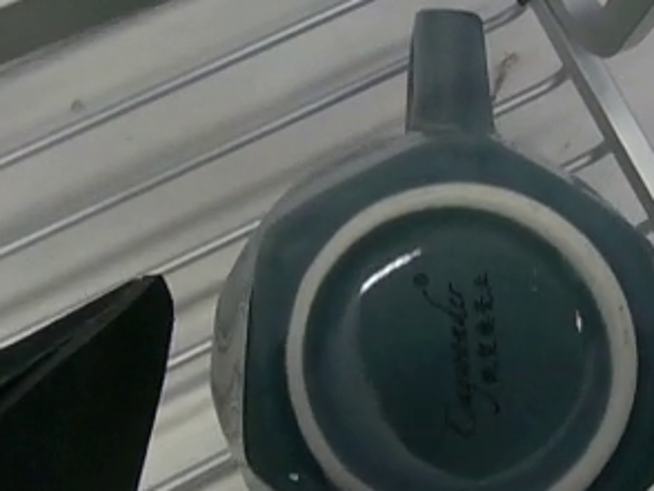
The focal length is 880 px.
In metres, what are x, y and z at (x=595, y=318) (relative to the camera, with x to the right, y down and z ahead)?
(0.037, 0.010, 0.117)

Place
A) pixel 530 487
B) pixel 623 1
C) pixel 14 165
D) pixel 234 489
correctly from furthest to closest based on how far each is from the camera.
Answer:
pixel 14 165
pixel 234 489
pixel 623 1
pixel 530 487

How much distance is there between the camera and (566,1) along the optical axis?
0.199 meters

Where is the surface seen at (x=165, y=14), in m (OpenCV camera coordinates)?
(-0.054, -0.078, 0.298)

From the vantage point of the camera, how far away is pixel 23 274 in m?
0.285

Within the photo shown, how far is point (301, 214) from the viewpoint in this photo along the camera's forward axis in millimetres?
124

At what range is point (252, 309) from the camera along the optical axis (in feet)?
0.402

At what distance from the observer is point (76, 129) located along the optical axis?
292 millimetres

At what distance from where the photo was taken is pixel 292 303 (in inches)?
4.72

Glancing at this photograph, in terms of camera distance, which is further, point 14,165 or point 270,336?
point 14,165

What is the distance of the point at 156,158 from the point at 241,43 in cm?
4.8

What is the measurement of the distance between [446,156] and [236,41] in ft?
0.613

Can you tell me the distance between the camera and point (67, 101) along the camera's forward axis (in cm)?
29.4

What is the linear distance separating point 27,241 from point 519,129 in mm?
161

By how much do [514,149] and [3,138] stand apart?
0.214 metres

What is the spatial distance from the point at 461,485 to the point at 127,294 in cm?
5.9

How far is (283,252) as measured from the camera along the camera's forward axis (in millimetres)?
122

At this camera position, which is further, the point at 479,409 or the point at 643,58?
the point at 643,58

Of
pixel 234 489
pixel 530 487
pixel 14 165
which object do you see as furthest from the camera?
pixel 14 165

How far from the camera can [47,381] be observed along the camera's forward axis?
0.347ft

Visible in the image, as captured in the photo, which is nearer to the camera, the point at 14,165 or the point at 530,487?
the point at 530,487

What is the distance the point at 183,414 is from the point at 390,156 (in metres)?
0.170

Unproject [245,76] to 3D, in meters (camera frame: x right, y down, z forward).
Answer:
(-0.027, -0.056, 0.292)
